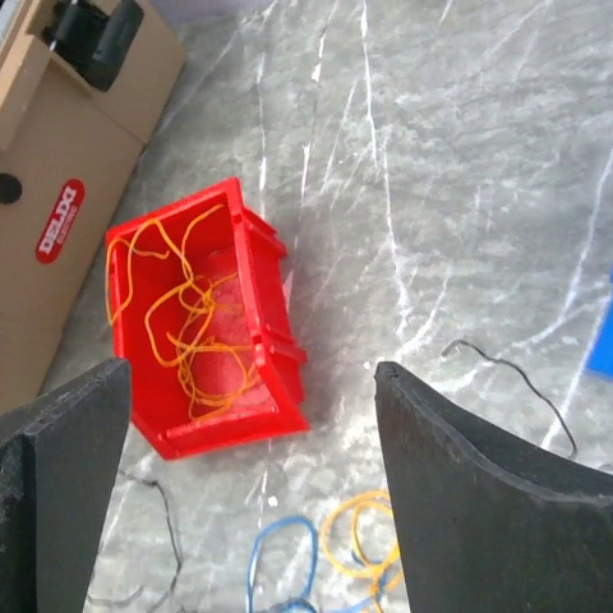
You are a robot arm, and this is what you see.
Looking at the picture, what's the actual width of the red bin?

0.128 meters

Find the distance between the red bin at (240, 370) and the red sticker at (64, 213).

0.209 meters

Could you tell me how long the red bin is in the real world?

0.182 meters

